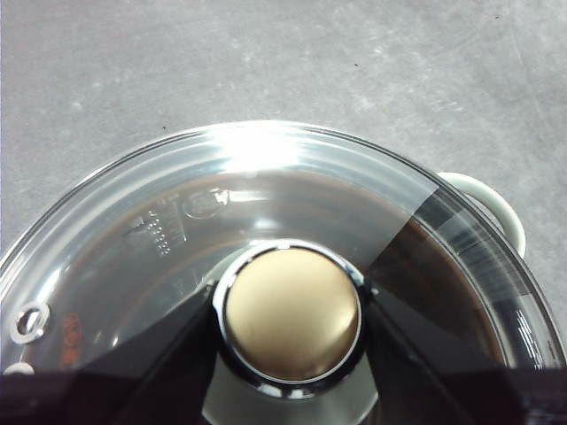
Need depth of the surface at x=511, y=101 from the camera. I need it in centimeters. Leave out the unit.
44.0

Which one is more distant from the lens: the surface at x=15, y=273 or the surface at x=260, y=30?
surface at x=260, y=30

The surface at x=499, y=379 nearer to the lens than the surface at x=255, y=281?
yes

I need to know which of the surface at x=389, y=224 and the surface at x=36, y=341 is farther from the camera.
surface at x=389, y=224

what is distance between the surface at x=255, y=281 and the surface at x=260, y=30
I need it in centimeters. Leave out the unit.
42.4

